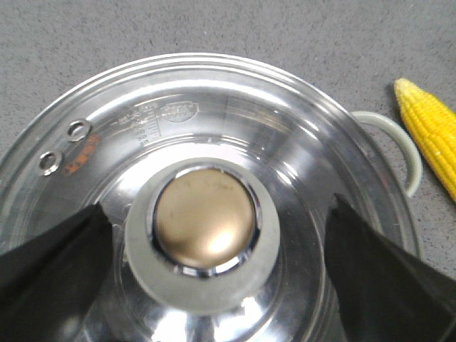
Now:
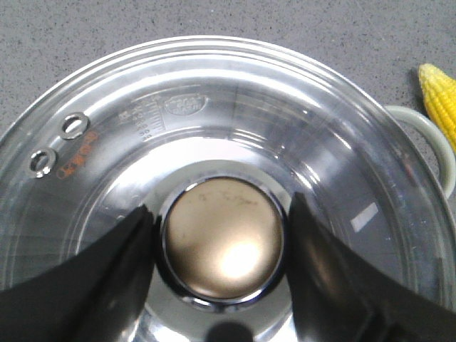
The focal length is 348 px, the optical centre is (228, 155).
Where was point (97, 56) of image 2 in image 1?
[98, 72]
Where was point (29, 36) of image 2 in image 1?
[36, 55]
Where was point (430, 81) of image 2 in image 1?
[405, 94]
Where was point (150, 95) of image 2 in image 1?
[147, 102]
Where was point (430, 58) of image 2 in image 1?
[406, 74]
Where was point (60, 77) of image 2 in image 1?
[64, 90]
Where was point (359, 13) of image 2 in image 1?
[340, 34]
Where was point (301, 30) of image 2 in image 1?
[286, 49]
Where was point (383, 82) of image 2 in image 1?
[363, 96]
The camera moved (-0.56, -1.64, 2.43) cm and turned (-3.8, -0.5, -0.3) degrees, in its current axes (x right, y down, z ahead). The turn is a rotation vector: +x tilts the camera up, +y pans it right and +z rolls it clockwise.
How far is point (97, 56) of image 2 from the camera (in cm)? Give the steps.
Same point in image 1: (98, 72)
Lens distortion: small
Corrected for the turn = (98, 72) rotated by (3.8, 0.5, 0.3) degrees = (100, 47)
Disparity in y = 47 - 56 = -9 px, too small to triangulate
Depth by eye ~ 36.2 cm
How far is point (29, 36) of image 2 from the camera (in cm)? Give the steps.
Same point in image 1: (36, 55)
Lens distortion: small
Corrected for the turn = (36, 55) rotated by (3.8, 0.5, 0.3) degrees = (36, 29)
Disparity in x = 36 - 29 = 7 px, too small to triangulate
Depth by eye ~ 36.5 cm
